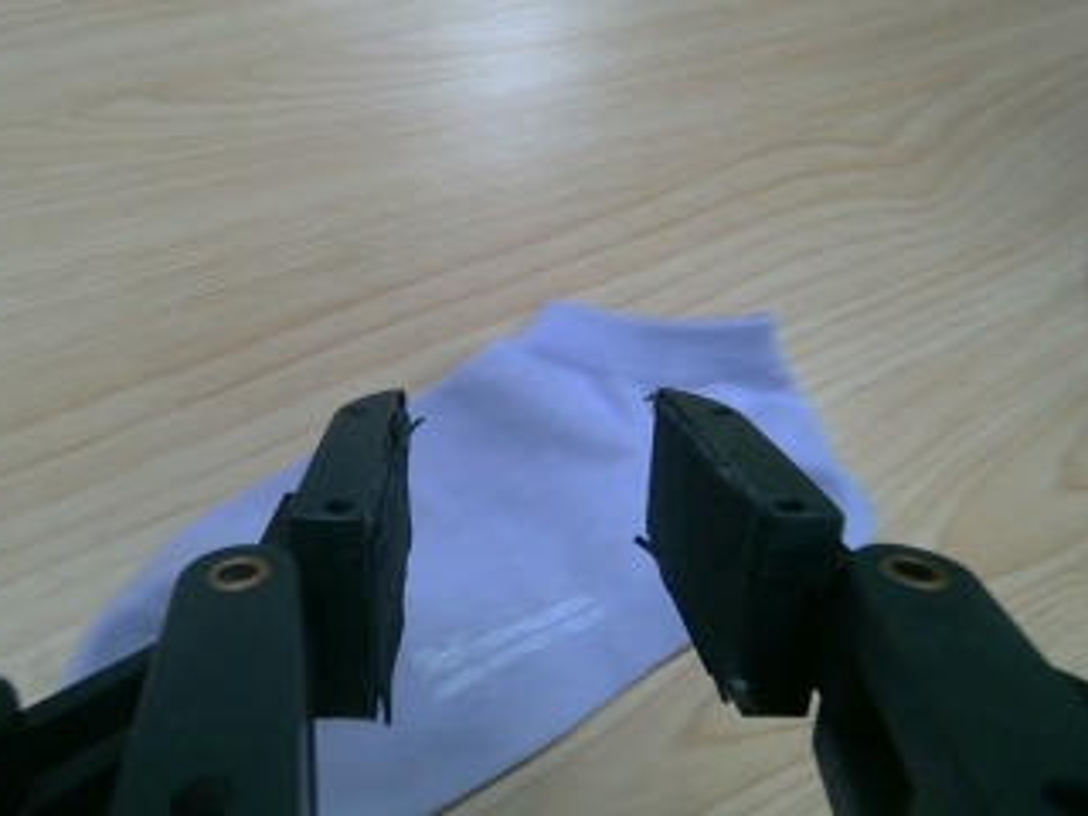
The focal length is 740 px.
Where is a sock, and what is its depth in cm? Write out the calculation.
Location: (542, 620)
Edge pixels: (434, 388), (624, 686)
Size in pixels = sqrt((624 - 434)^2 + (686 - 388)^2) = 353 px
Real size: about 8.1 cm
Distance from the camera = focal length * real size / size in pixels = 740 * 8.1 / 353 = 17.0 cm
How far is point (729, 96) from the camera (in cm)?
26.1
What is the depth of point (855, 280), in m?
0.222
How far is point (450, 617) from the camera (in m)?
0.158
